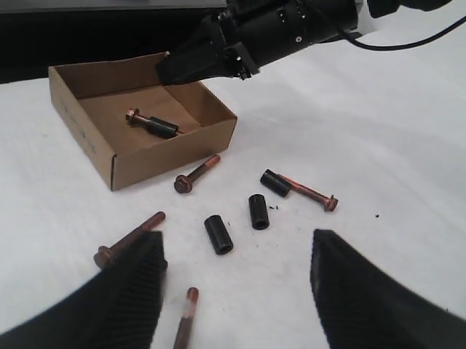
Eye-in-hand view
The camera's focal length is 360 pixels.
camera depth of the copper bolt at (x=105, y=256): 288 millimetres
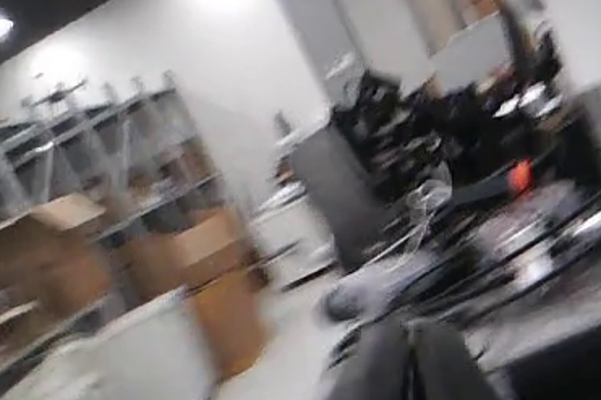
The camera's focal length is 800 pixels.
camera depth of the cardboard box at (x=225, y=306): 3356 millimetres
